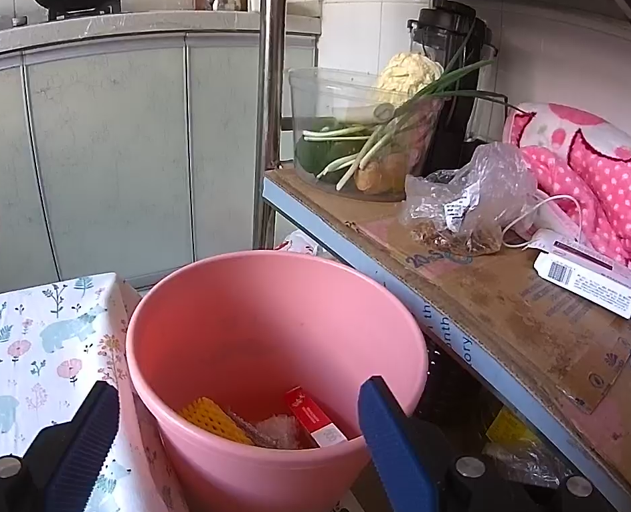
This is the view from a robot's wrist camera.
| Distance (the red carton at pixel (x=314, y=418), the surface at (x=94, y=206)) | 83.8 centimeters |
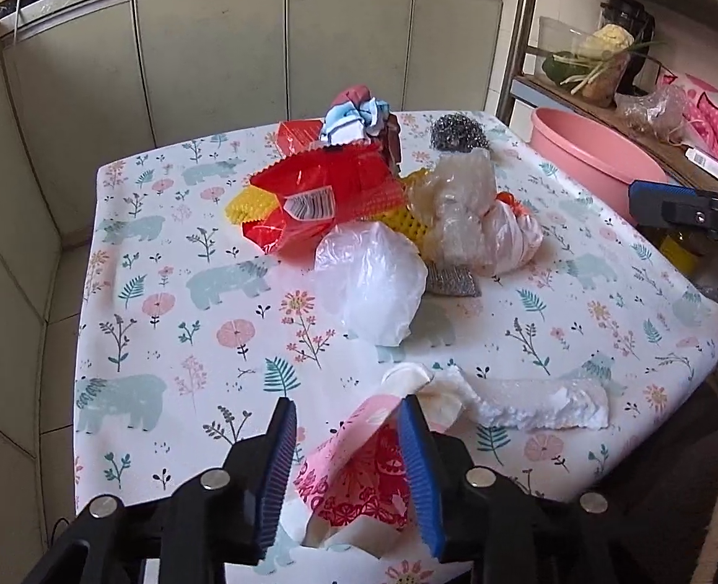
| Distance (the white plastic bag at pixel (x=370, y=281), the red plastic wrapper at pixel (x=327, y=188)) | 5.0 centimeters |
